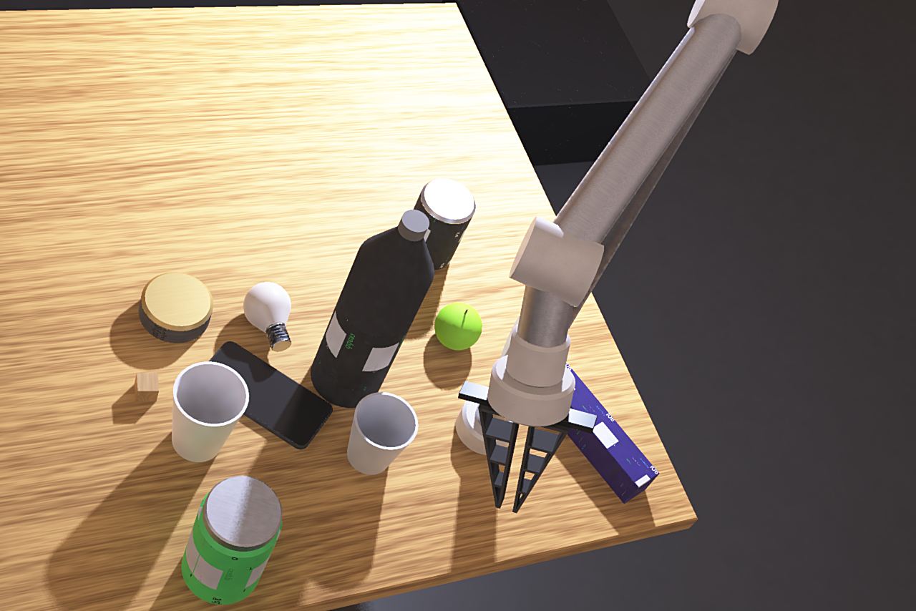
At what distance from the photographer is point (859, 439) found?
3.079 m

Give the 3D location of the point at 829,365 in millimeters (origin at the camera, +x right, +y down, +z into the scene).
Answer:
(886, 143, 3187)

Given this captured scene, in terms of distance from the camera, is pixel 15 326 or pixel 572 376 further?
pixel 15 326

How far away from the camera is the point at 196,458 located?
1.500 metres

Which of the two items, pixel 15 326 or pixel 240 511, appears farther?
pixel 15 326

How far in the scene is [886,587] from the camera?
2858 millimetres

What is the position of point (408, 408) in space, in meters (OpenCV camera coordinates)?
(-0.057, 0.119, 1.540)

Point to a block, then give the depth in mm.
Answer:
[146, 387], 1516 mm

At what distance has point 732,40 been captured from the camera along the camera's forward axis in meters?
1.163

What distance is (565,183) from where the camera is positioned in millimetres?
3271

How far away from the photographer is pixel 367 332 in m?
1.486

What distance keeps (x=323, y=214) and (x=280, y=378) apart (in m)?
0.276

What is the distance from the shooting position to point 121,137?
1.746 meters

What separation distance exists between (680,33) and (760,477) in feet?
4.634

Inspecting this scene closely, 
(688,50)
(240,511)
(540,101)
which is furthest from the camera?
(540,101)

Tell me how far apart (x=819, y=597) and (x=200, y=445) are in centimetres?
174.4

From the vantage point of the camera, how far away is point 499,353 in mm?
1729

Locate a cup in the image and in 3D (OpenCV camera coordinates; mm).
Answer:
(381,428), at (-90, 146, 1581)

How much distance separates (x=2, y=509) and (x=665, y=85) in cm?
81.7
